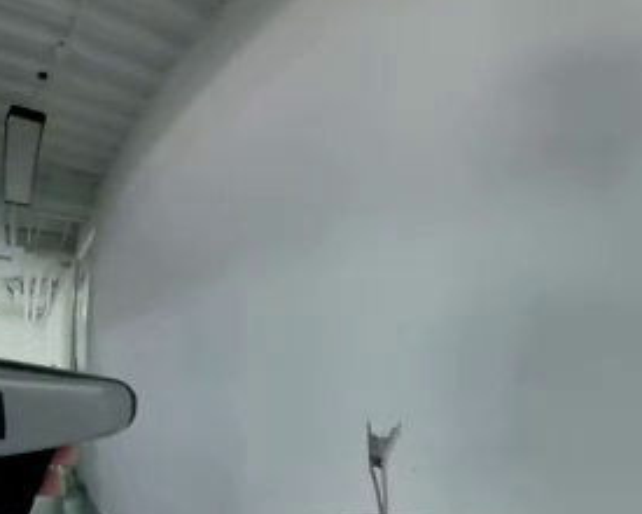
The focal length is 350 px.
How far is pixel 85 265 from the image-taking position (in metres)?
2.84

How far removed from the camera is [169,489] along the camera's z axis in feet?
3.26

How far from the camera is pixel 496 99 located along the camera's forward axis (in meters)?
0.43

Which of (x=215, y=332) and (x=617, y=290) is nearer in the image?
(x=617, y=290)

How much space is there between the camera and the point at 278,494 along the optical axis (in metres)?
0.59

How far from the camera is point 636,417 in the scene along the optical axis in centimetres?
23.2

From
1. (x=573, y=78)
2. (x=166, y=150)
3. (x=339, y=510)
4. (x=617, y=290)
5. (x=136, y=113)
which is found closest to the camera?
(x=617, y=290)

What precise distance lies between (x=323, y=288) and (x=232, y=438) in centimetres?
43.0

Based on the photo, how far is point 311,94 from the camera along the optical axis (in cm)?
74.6

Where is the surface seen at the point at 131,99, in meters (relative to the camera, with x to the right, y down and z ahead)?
(-1.118, -0.955, 2.040)

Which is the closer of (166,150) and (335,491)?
(335,491)

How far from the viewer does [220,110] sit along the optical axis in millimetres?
1098

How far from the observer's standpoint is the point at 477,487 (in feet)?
1.08

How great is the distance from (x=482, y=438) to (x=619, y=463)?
15.8 centimetres

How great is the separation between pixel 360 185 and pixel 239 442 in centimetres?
58.7

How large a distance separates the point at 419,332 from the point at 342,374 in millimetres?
154

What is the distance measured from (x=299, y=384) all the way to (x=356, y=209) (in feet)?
1.02

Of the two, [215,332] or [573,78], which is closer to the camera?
[573,78]

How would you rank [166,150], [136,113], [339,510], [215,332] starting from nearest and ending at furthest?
[339,510] < [215,332] < [166,150] < [136,113]

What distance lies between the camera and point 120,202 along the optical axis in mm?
2000

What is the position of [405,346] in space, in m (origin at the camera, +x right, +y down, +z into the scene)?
(0.112, 0.119, 0.454)

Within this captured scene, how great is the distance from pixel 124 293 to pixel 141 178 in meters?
0.54

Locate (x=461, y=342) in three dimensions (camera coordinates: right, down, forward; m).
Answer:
(0.169, 0.099, 0.395)
